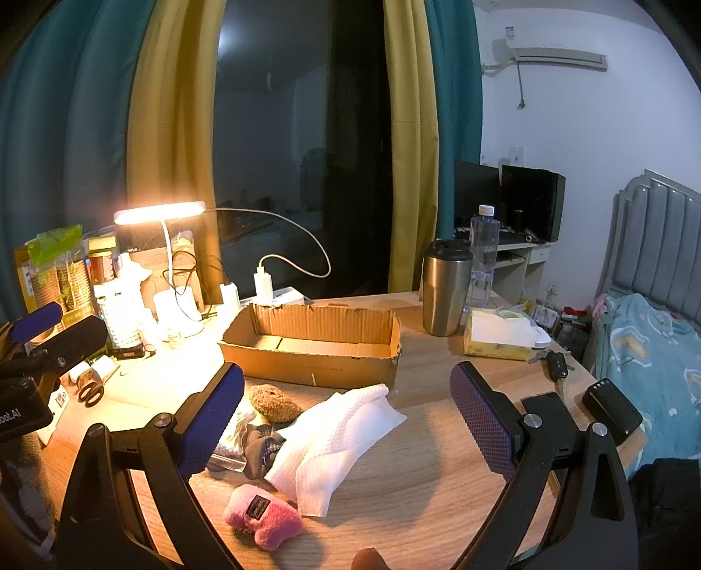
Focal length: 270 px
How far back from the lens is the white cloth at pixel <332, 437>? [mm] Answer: 225mm.
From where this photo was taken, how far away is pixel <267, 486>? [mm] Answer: 221mm.
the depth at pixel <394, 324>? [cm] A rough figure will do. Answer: 43cm.
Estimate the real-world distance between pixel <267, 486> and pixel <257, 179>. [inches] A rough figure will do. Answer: 34in.
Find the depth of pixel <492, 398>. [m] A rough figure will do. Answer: 0.08m.
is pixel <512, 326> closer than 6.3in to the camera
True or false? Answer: False.
